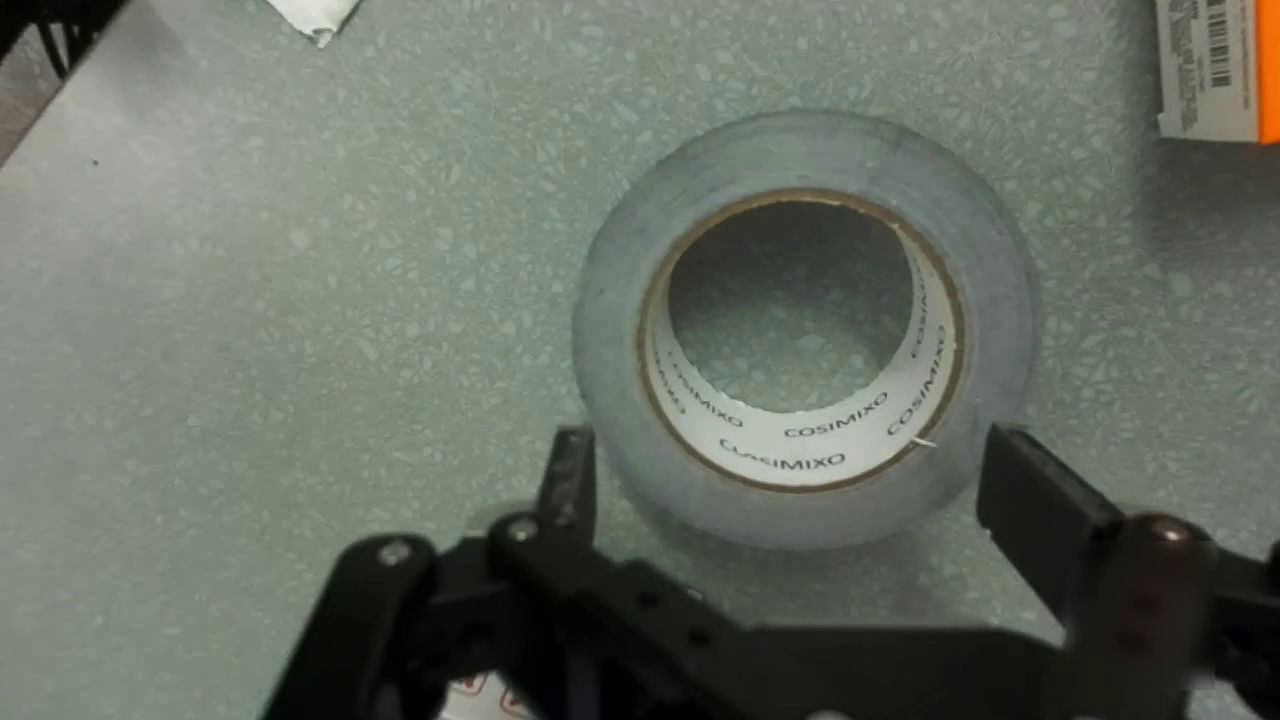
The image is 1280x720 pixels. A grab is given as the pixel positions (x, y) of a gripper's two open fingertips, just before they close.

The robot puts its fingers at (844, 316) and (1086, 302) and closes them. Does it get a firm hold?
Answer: Yes

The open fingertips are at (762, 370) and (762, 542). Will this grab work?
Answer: Yes

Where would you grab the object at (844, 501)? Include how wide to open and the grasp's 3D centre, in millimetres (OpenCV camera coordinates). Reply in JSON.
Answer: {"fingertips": [[796, 275], [827, 23]], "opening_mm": 66, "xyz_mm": [45, -56, 199]}

